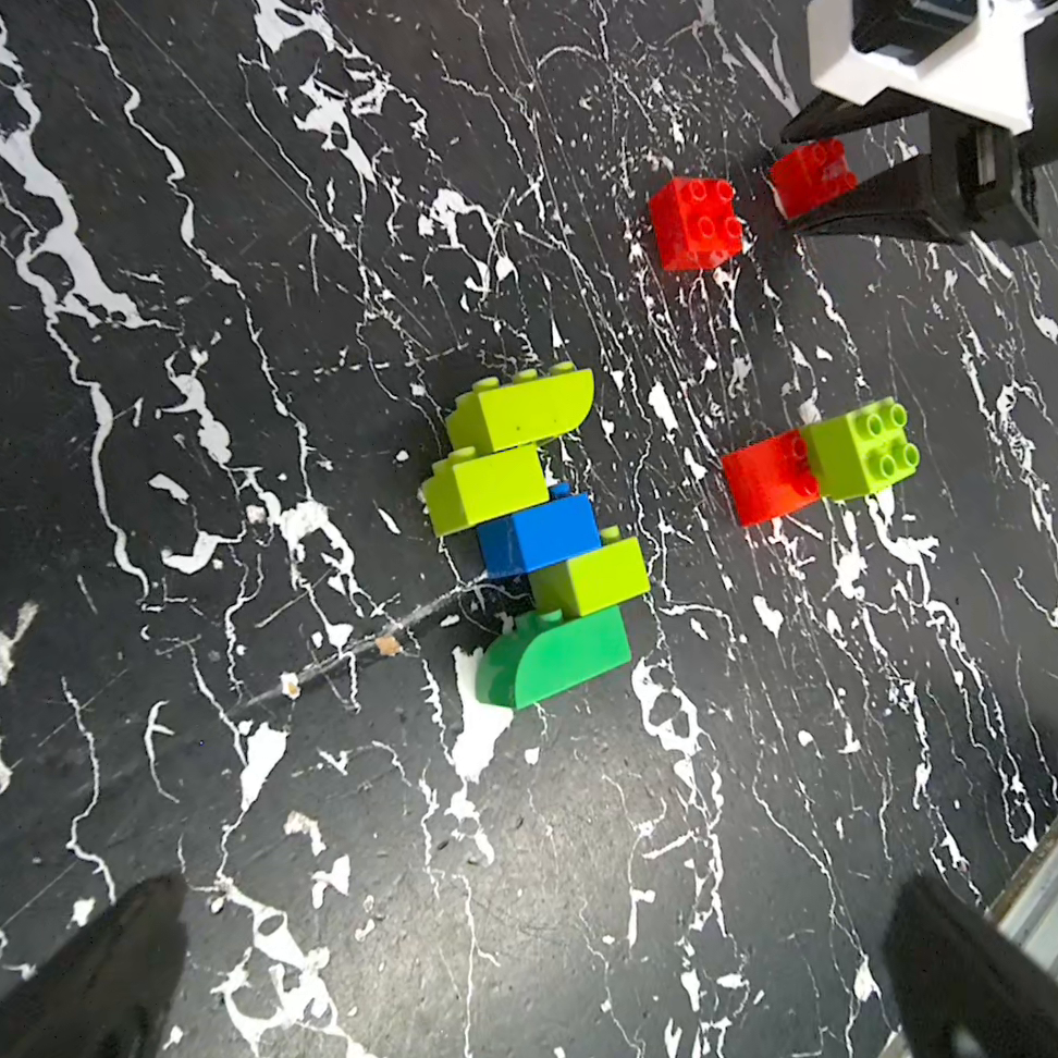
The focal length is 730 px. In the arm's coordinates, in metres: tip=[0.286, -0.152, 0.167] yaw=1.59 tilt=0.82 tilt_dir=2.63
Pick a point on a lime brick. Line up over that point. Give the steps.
Lime brick: pixel (533, 408)
Spot straight below the gripper: (306, 776)
Error right in the picture: about 0.060 m
Error up in the picture: about 0.112 m
Picture right, in the arm's axes = (cos(yaw), sin(yaw)) = (cos(1.59), sin(1.59)) = (-0.019, 1.000)
Picture up, in the arm's axes = (-sin(yaw), cos(yaw)) = (-1.000, -0.019)
Move = error right * picture right + error up * picture up = 0.060 * (-0.019, 1.000) + 0.112 * (-1.000, -0.019) = (-0.113, 0.058) m
New position = tip + move = (0.286, -0.152) + (-0.113, 0.058) = (0.173, -0.094) m
Length of the move = sqrt((-0.113)^2 + 0.058^2) = 0.127 m
Lined up to begin with (within 0.02 m)? 0.127 >= 0.02, so no
